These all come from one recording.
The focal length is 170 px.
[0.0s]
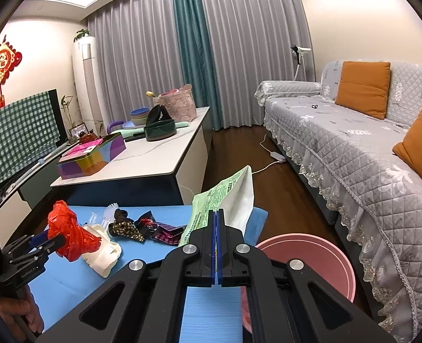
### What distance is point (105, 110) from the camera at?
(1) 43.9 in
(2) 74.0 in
(2) 74.0 in

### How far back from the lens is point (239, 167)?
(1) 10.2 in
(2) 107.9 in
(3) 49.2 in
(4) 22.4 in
(3) 49.2 in

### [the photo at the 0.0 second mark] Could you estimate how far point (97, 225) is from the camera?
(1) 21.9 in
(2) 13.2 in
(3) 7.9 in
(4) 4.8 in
(2) 13.2 in

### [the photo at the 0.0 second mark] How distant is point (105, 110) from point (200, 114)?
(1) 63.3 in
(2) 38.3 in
(1) 63.3 in

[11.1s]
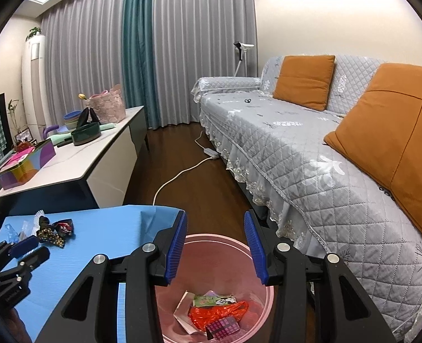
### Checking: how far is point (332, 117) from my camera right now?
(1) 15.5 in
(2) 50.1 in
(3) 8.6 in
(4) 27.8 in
(4) 27.8 in

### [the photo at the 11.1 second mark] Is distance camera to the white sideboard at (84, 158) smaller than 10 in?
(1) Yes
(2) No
(2) No

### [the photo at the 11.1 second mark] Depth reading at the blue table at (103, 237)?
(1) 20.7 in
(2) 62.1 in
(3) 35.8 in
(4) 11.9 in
(4) 11.9 in

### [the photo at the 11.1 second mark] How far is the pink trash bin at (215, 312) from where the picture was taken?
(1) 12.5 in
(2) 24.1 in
(1) 12.5 in

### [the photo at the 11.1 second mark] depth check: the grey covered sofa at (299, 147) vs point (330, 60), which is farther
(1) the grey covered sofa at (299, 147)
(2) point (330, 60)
(2) point (330, 60)

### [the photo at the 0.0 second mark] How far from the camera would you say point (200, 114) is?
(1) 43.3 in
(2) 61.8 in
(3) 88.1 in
(1) 43.3 in

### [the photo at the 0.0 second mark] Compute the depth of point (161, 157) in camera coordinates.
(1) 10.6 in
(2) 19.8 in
(2) 19.8 in

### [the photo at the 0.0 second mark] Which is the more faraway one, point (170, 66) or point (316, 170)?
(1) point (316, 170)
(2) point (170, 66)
(2) point (170, 66)

